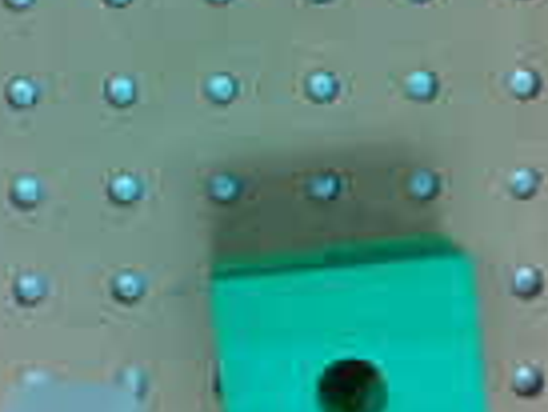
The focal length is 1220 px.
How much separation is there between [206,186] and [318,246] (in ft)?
0.103

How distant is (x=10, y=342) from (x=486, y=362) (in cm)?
11.8

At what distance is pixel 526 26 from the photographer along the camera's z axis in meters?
0.301

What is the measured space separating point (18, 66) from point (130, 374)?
0.082 meters

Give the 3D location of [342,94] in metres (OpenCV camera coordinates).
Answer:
(0.017, -0.027, 0.301)

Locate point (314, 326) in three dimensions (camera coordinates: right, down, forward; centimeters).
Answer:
(0.9, 2.7, 27.9)

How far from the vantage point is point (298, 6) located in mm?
298

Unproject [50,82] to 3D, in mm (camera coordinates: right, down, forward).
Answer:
(-55, -30, 298)

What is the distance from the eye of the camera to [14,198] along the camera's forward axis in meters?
0.303

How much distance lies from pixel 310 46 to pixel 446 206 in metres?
0.052

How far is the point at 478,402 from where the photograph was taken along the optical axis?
0.283 m

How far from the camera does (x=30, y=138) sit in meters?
0.300

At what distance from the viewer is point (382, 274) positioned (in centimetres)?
27.8

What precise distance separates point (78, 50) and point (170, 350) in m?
0.078

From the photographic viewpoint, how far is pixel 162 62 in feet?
0.979

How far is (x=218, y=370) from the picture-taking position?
282 mm

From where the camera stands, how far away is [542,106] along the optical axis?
11.96 inches
